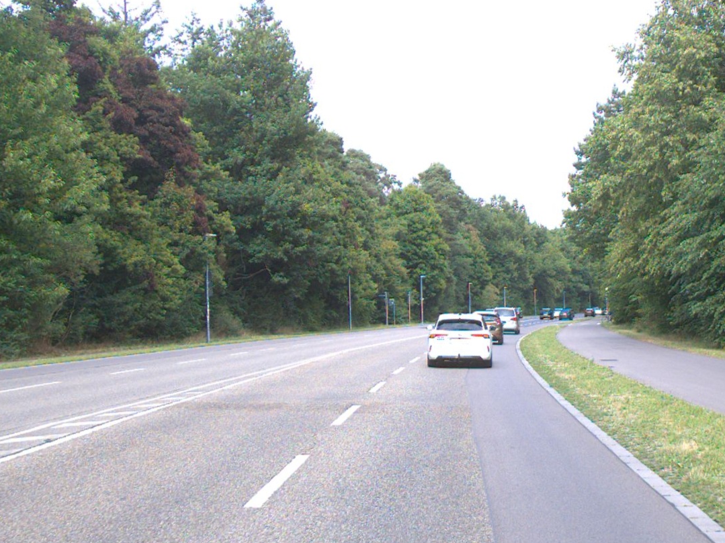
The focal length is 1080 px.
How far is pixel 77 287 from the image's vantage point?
41.6 metres

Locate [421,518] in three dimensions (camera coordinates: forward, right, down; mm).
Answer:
(7827, 427, 1710)

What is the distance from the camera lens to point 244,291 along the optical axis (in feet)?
232

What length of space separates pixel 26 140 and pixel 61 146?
4048 mm

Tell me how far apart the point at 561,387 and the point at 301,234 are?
48004 millimetres

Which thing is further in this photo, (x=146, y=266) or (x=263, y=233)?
(x=263, y=233)

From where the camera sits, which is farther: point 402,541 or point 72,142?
point 72,142

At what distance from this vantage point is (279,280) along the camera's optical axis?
68674mm

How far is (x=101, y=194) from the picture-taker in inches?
1519

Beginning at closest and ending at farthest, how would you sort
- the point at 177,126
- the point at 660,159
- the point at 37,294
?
the point at 37,294
the point at 660,159
the point at 177,126

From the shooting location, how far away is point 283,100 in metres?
71.9

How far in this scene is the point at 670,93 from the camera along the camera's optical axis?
45558 millimetres

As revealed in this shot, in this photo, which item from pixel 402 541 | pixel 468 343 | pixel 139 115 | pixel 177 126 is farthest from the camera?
pixel 177 126

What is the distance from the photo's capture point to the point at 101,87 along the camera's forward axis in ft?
168

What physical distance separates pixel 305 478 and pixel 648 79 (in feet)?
135

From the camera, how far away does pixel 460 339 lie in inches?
1105

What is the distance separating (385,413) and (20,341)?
25.5 metres

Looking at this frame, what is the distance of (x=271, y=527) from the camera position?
7.59 m

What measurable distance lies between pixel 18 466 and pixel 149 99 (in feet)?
156

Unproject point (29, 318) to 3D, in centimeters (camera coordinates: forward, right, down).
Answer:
(3852, -1138, 157)

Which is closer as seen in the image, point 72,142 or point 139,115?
point 72,142

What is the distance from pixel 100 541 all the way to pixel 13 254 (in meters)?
32.1

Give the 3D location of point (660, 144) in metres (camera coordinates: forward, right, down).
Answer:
(46.12, 12.87, -5.27)
